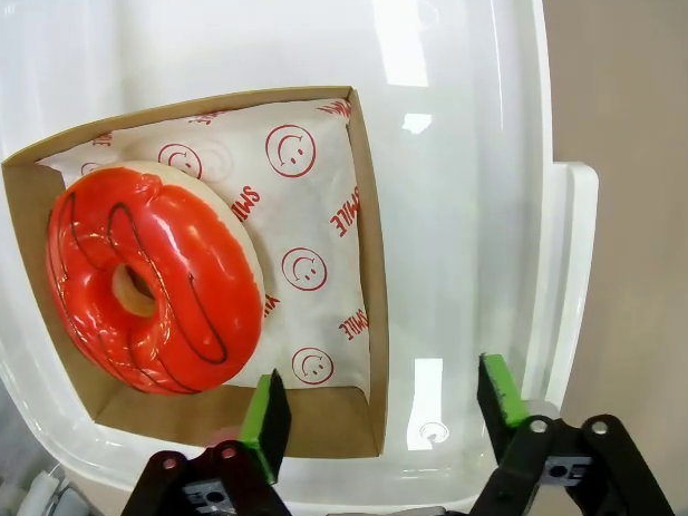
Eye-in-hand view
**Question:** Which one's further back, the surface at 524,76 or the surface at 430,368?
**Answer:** the surface at 430,368

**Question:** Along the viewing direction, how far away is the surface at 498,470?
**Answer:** 7.9 cm

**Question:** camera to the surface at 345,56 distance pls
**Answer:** 12.7 cm

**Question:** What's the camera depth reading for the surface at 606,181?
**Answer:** 14.3 cm

